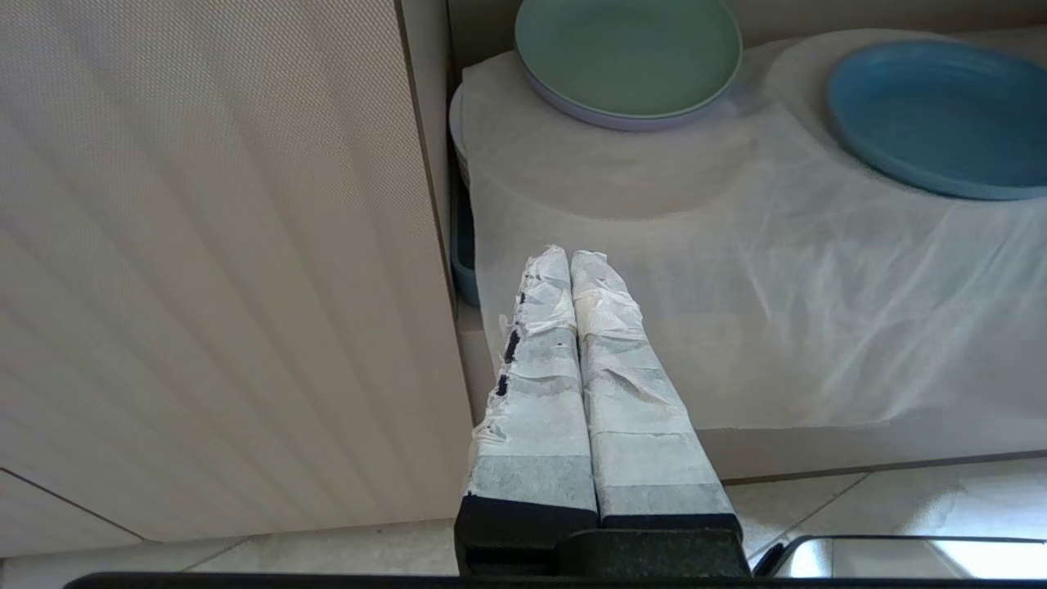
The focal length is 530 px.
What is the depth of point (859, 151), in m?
0.409
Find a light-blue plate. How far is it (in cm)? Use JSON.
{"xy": [940, 114], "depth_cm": 44.9}
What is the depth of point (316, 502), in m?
0.567
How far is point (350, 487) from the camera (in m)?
0.535
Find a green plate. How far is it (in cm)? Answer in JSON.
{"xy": [629, 52], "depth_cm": 48.4}
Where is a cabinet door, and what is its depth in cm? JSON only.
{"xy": [204, 245], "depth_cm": 27.4}
